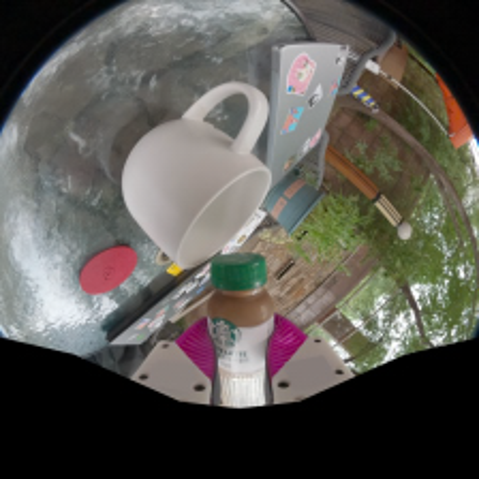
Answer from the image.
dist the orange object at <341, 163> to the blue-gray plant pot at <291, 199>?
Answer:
~209.5 cm
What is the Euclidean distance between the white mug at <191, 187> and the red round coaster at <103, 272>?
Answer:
~17.4 cm
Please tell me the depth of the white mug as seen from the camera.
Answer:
~9.4 cm
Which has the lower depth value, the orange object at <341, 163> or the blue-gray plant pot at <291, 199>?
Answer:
the blue-gray plant pot
